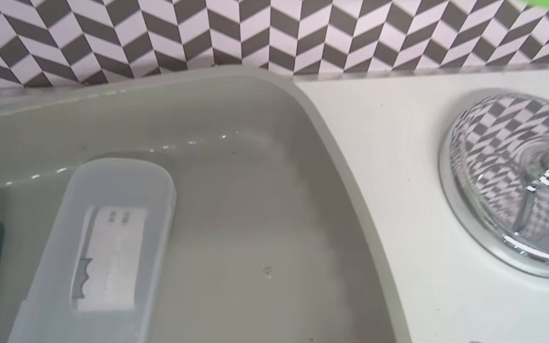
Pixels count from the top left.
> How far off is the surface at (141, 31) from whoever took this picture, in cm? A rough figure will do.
29 cm from the camera.
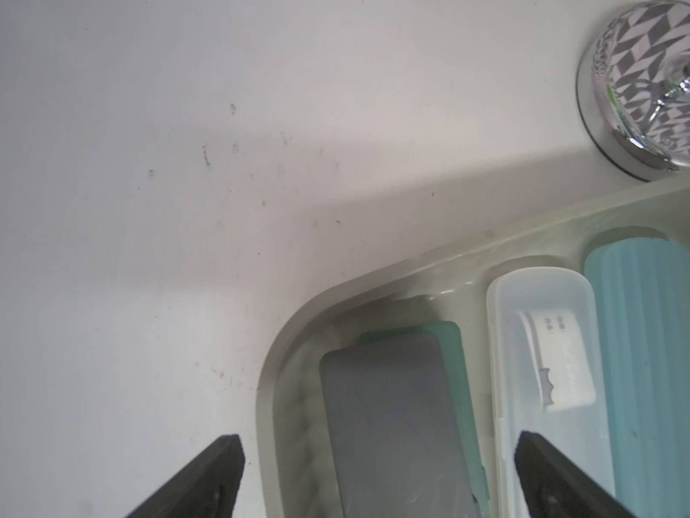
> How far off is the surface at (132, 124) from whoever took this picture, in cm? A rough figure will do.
24 cm from the camera.
